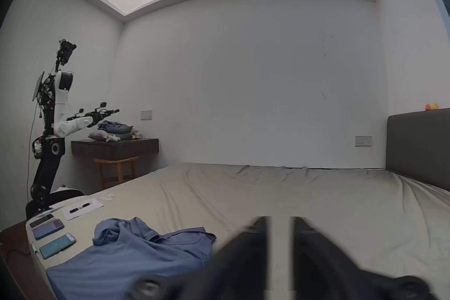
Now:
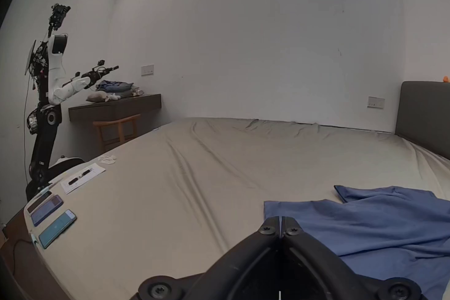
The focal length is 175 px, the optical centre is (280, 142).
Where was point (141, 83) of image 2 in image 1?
[140, 127]
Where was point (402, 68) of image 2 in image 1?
[385, 104]
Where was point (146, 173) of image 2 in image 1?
[139, 212]
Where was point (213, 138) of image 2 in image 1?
[204, 184]
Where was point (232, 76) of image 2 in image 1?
[224, 124]
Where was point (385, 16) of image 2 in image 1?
[365, 54]
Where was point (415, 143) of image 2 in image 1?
[405, 175]
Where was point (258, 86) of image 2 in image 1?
[248, 134]
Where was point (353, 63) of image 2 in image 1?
[337, 105]
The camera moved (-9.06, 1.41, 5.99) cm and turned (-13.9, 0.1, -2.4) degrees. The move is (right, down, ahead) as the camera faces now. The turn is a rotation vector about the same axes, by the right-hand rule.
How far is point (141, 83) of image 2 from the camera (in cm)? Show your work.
Same point in image 1: (140, 127)
Lens distortion: too large to triangulate
Depth by eye ≈ 135.4 cm
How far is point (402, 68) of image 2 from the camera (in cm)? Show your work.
Same point in image 1: (385, 104)
Lens distortion: too large to triangulate
Depth by eye ≈ 129.7 cm
